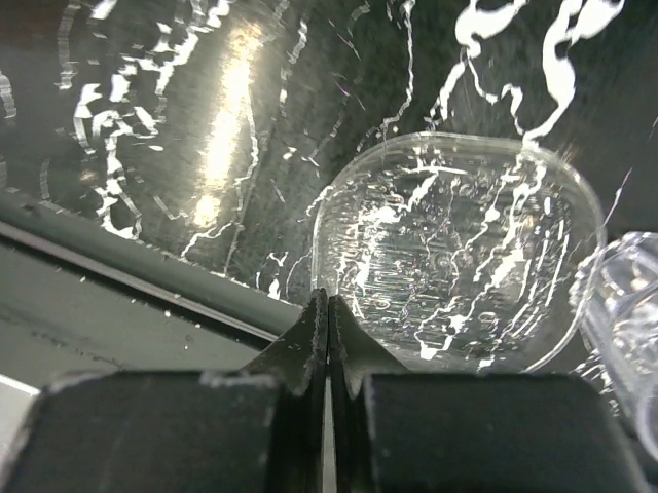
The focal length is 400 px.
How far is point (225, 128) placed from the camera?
0.22 m

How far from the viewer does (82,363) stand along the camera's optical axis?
0.973ft

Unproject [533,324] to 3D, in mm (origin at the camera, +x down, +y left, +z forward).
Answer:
(43, -119, 237)

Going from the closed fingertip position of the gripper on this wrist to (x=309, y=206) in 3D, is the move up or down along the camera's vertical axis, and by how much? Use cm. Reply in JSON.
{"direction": "up", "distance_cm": 4.4}

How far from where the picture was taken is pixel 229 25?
0.647 feet

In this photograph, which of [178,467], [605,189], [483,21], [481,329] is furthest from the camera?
[481,329]

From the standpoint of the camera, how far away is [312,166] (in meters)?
0.22

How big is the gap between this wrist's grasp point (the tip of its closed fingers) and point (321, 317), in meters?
0.03

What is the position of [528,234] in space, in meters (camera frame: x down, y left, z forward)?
(-0.009, -0.106, 0.217)

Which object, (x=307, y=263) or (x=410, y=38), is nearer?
(x=410, y=38)

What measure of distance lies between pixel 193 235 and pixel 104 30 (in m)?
0.12

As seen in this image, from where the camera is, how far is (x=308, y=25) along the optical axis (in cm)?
19.2

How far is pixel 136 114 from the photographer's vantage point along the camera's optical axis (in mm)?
222

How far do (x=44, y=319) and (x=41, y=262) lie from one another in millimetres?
46

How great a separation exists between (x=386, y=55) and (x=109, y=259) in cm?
22.4

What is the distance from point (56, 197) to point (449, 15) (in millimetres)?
248

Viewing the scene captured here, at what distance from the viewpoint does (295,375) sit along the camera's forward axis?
77 millimetres

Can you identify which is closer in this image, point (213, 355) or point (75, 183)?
point (75, 183)

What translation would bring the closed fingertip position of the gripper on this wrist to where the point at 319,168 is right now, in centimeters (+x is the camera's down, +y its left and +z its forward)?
(-6.4, 0.6, 7.0)

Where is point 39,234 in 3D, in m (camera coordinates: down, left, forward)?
(-0.011, 0.204, 0.277)

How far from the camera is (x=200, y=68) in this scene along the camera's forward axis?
207mm

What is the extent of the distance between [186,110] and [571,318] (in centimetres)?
24.7

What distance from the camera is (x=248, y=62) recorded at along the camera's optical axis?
0.20 meters

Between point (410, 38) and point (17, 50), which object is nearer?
point (410, 38)

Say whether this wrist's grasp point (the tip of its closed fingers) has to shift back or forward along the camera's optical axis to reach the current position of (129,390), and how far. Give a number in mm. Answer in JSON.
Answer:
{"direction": "back", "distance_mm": 116}

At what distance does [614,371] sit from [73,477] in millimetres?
290

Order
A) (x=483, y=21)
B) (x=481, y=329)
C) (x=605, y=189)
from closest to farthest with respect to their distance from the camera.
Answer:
(x=483, y=21) < (x=605, y=189) < (x=481, y=329)
